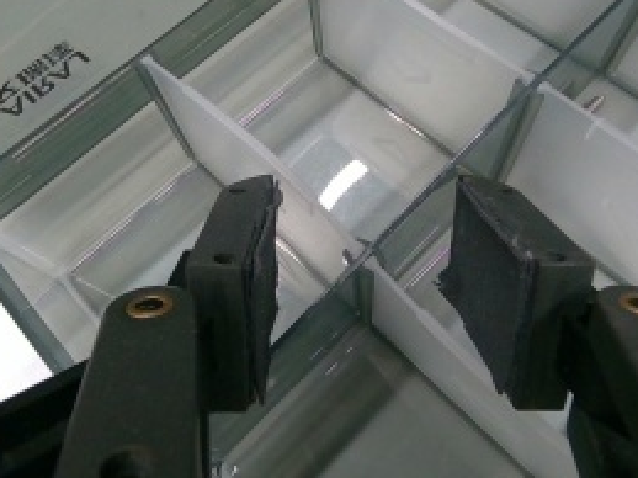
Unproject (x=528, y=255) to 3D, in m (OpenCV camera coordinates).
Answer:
(0.027, 0.002, 0.067)

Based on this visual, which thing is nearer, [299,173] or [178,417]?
[178,417]

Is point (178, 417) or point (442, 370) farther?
point (442, 370)

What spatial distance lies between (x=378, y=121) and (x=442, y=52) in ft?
0.12

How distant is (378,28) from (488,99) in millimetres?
32

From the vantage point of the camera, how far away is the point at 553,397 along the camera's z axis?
7.2cm

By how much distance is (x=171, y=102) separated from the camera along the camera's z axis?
0.12 m

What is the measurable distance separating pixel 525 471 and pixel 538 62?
0.11 m

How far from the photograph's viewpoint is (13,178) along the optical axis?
0.11 meters

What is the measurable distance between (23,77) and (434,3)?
0.13 metres

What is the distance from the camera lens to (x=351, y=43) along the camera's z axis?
0.454 ft

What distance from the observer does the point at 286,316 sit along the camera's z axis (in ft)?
0.42

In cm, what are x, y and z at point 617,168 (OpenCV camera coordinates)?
(5.6, -1.3, 9.9)

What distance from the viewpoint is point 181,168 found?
0.481ft

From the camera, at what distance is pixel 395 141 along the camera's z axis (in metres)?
0.14

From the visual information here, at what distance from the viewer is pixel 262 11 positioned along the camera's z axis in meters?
0.13

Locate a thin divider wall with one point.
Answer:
(387,306)

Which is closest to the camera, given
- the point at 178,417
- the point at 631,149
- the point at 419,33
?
the point at 178,417
